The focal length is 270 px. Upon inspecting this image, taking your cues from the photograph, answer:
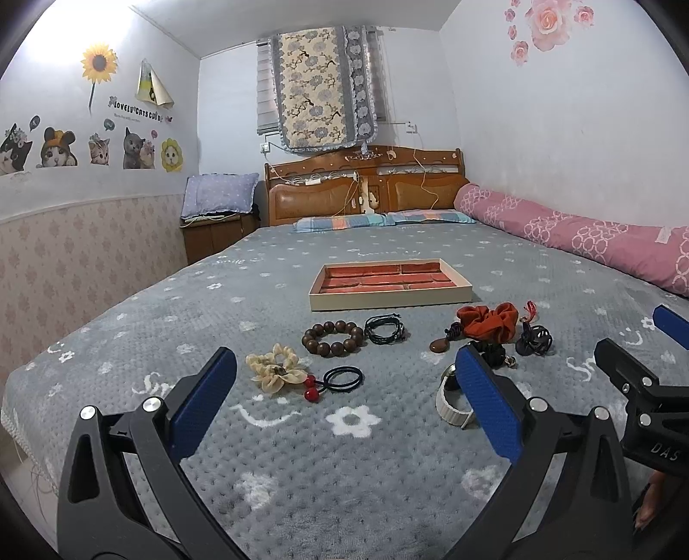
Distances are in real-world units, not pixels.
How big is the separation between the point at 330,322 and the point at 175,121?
7.887ft

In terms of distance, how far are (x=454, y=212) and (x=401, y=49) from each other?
1.743 m

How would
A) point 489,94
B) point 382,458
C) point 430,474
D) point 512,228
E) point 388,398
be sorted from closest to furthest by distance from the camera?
point 430,474, point 382,458, point 388,398, point 512,228, point 489,94

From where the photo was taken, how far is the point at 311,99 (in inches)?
77.80

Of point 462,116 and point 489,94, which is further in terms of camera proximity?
point 462,116

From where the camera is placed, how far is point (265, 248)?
1241 mm

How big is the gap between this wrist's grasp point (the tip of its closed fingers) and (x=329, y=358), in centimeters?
24.7

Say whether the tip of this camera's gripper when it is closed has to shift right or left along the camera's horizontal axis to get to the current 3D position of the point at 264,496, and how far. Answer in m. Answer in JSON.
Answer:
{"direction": "left", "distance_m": 0.063}

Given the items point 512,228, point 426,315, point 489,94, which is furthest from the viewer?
point 489,94

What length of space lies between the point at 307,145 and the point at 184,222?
1.242 metres

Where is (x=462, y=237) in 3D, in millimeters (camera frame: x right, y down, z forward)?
(586, -184, 1226)

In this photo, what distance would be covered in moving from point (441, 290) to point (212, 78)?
2.945m

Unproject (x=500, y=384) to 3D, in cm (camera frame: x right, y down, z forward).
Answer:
(5.6, 3.9, 7.8)

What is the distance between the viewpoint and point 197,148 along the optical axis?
214.2 centimetres

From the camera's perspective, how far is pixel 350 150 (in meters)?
2.142

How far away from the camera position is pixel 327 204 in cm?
211.7

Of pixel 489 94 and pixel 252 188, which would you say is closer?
pixel 489 94

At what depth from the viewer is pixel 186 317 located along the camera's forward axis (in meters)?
0.492

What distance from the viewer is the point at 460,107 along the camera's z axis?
1.928 m

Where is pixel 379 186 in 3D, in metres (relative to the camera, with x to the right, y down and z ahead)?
(0.293, -0.740, 2.139)

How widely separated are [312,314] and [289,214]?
1774mm

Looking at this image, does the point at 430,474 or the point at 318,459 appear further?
the point at 318,459

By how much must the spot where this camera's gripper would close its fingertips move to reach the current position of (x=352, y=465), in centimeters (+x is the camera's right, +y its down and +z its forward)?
(0.6, 12.6, 5.2)

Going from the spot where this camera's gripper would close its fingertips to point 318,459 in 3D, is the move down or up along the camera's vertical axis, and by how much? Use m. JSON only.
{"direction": "down", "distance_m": 0.125}

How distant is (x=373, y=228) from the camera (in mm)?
1661

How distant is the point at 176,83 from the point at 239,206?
142.6 centimetres

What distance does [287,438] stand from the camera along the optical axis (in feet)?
0.696
